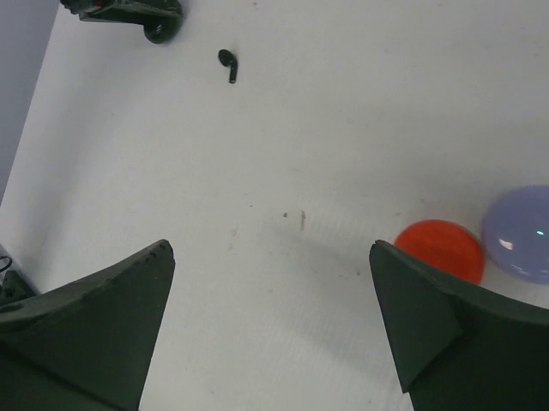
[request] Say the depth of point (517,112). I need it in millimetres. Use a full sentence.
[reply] Point (517,112) appears at a camera distance of 186 mm.
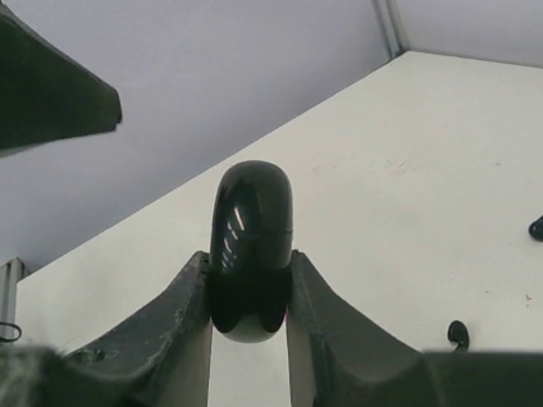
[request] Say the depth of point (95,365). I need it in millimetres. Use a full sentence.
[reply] Point (95,365) appears at a camera distance of 68 mm.
